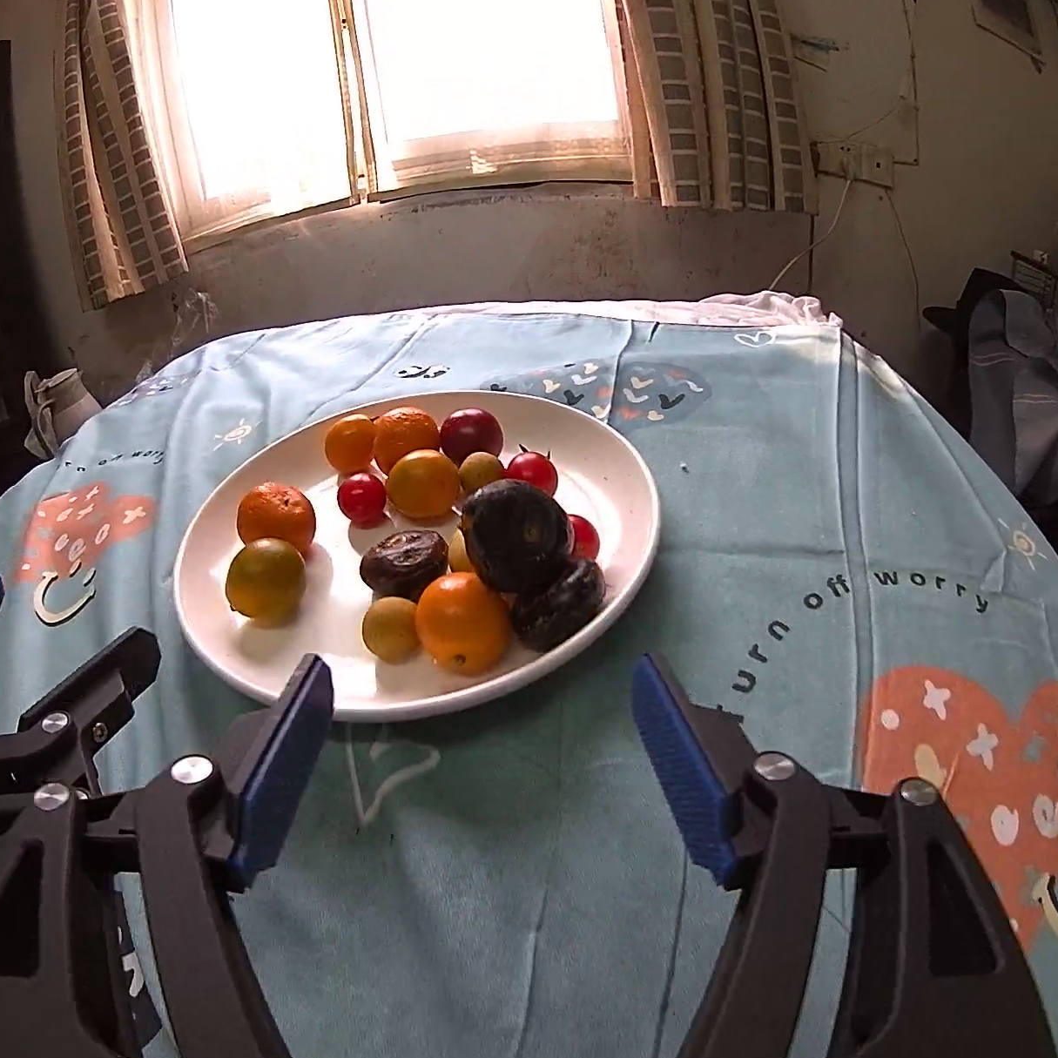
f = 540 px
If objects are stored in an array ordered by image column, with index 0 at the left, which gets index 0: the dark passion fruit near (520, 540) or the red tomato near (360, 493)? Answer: The red tomato.
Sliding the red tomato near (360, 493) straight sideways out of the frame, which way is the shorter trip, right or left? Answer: Left.
